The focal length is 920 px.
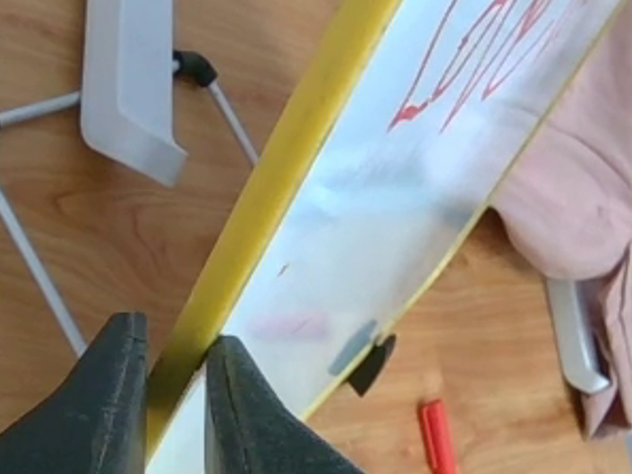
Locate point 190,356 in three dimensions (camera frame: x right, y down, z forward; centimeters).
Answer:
(-1.9, 1.8, 13.5)

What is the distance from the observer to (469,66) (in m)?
0.173

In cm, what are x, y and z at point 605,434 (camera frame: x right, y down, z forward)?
(22.2, 15.5, 75.8)

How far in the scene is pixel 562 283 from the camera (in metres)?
0.755

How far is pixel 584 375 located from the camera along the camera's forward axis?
0.725 meters

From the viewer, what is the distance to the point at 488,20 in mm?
163

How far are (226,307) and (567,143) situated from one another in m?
0.573

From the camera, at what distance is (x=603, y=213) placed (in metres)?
0.705

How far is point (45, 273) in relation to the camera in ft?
0.954

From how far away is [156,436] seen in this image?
140mm

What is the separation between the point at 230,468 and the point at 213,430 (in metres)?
0.016

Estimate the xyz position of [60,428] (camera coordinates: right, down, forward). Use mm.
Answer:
(-27, 20, 94)

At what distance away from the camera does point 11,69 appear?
0.307 meters

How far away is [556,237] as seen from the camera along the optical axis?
672mm
